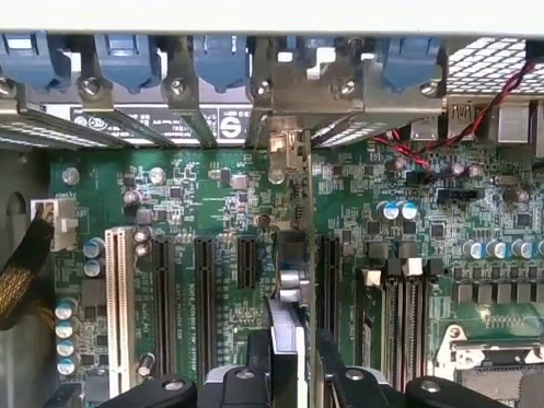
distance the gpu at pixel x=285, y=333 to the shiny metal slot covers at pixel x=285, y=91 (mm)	75
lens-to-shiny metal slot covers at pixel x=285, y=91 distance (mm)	105
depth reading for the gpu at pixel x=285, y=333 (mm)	136
